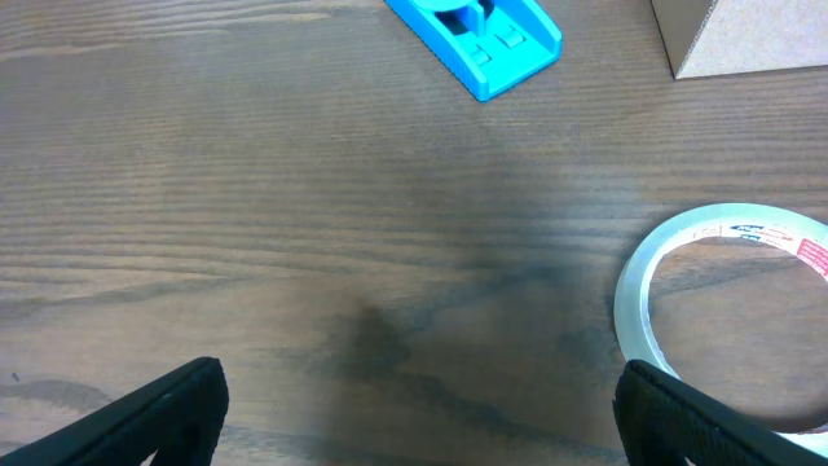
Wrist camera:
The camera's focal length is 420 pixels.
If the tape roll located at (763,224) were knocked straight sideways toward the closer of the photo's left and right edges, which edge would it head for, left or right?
right
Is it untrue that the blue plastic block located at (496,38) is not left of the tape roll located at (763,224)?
yes
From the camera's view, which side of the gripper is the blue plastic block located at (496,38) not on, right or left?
left
